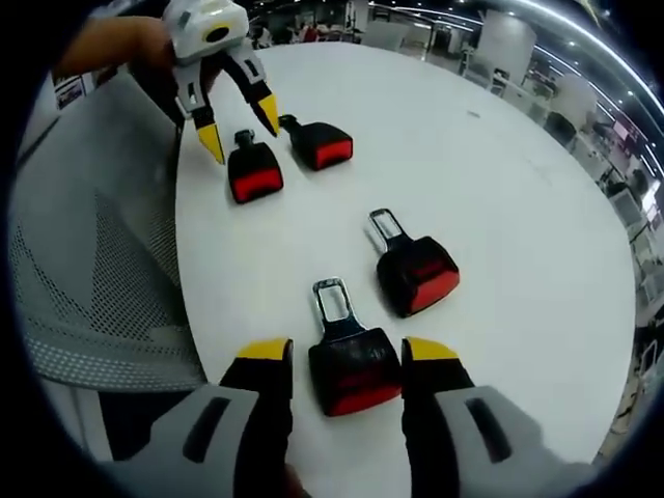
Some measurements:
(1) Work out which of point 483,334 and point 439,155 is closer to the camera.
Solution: point 483,334
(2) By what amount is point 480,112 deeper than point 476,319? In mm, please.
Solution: 254
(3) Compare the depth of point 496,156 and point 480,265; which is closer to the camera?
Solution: point 480,265
